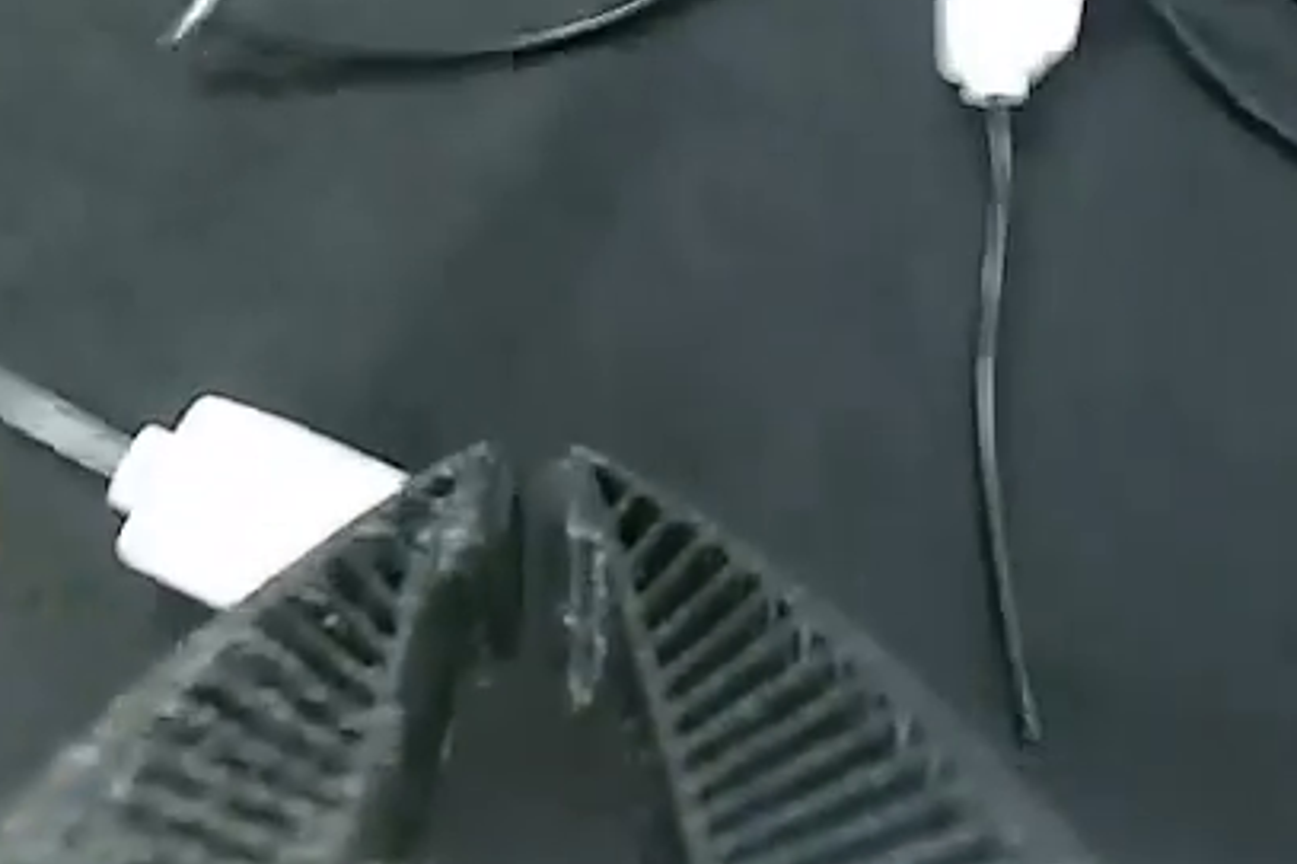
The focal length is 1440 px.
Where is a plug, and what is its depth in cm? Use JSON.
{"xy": [231, 495], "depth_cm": 24.3}
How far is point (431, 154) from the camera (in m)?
0.288
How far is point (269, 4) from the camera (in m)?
0.293
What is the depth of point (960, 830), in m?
0.088
